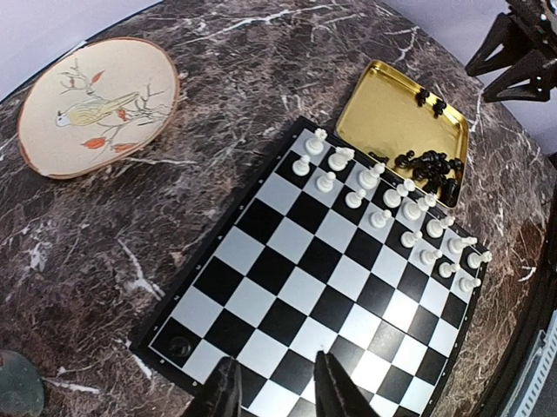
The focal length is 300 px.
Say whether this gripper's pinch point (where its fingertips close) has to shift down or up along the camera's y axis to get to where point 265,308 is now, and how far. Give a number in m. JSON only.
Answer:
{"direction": "down", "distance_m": 0.028}

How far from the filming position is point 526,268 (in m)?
0.31

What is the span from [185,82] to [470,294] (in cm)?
40.7

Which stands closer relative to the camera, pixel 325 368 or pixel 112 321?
pixel 325 368

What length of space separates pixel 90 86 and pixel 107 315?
0.26 m

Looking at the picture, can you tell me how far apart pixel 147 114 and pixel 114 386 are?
27.1cm

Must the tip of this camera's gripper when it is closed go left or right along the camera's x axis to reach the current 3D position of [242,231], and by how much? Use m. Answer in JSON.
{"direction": "left", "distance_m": 0.027}

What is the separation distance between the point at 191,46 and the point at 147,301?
31.8cm

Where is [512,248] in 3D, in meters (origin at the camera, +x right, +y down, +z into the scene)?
(0.336, 0.054, 0.320)

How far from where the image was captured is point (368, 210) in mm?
283

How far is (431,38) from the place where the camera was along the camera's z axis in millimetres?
457

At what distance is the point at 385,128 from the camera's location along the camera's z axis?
344 millimetres

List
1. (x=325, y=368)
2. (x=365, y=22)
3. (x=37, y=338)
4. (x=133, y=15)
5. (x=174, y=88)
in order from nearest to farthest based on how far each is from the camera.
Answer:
1. (x=325, y=368)
2. (x=37, y=338)
3. (x=174, y=88)
4. (x=133, y=15)
5. (x=365, y=22)

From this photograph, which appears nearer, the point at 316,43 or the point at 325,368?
the point at 325,368

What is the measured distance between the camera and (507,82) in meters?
0.20

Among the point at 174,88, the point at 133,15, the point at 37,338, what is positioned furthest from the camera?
the point at 133,15

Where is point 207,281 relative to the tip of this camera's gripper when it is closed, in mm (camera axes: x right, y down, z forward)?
(-55, 5, 146)

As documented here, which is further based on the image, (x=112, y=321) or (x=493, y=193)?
(x=493, y=193)

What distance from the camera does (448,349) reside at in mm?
245

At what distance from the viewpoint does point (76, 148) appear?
0.27 meters

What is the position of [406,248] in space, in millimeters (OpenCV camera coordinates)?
(135, 39, 275)

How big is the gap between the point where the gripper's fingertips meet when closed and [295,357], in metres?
0.15

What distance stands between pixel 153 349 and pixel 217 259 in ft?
0.31

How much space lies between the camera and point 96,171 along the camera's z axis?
271 millimetres

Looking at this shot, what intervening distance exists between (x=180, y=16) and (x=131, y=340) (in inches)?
16.84

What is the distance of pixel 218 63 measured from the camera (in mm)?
342

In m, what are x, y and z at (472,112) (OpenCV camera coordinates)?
(0.331, -0.160, 0.397)
